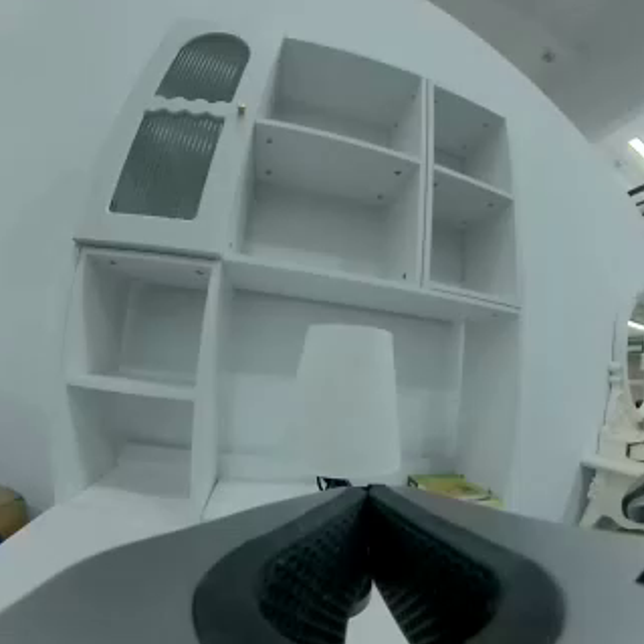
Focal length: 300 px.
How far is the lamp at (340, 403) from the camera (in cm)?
36.5
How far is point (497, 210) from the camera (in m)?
0.79
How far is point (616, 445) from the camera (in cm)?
112.2
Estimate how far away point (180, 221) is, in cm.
47.9
